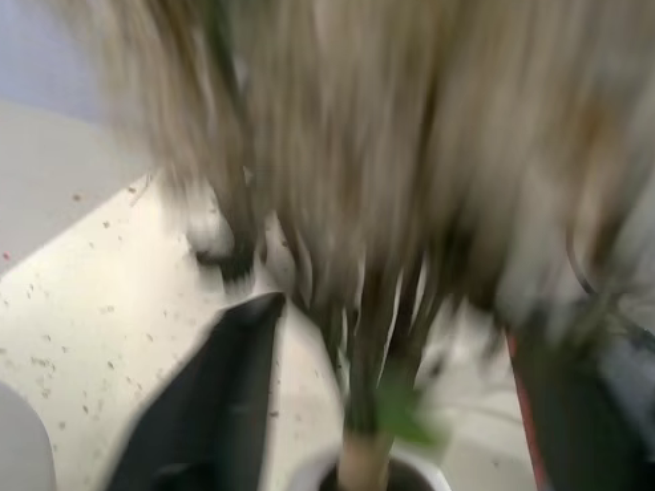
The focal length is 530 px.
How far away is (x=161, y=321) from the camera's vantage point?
0.37 metres

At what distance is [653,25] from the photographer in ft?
0.20

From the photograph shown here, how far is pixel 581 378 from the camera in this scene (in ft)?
0.24

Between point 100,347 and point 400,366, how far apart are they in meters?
0.30

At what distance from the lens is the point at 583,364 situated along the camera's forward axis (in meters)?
0.08

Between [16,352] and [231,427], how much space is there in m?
0.31

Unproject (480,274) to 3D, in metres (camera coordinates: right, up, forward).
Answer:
(0.022, -0.004, 0.076)

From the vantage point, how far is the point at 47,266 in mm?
404

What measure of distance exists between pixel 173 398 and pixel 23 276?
1.230ft

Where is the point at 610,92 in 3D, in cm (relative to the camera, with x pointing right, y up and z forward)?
(3.5, 1.9, 6.5)

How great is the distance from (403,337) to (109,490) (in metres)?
0.05

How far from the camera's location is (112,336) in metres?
0.35

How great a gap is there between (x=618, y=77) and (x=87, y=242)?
17.59 inches

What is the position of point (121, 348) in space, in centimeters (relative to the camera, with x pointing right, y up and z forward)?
(-13.4, -6.8, 34.1)

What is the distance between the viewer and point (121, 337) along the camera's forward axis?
13.77 inches

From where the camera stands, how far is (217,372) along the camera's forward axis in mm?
76

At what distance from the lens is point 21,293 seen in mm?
371
